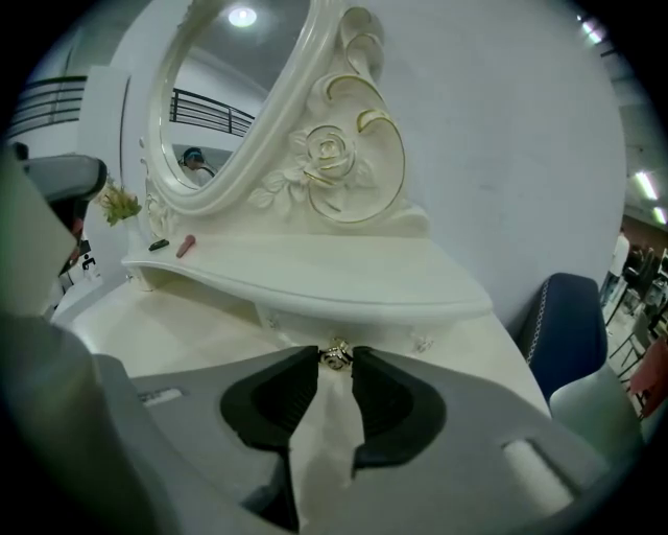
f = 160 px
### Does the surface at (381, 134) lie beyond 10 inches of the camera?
no

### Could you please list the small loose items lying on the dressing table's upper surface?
A small dark object and a small reddish-pink object

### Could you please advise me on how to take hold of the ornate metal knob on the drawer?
Close the jaws gently around both sides of the knob, then pull straight outward without twisting.

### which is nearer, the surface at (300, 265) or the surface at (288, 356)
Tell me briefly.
The surface at (288, 356), by the look of it.

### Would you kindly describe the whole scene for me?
A gripper with black fingers is reaching towards a cream-coloured dressing table against a pale wall. The table has a mirror in a carved frame with a rose and gold trim, and a few small items rest on it. A dark blue chair back stands to the right, with more of a large indoor space visible beyond.

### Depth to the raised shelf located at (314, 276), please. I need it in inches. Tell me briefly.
4.1 inches from the camera.

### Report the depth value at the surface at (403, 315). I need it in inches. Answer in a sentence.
It's 2.9 inches away.

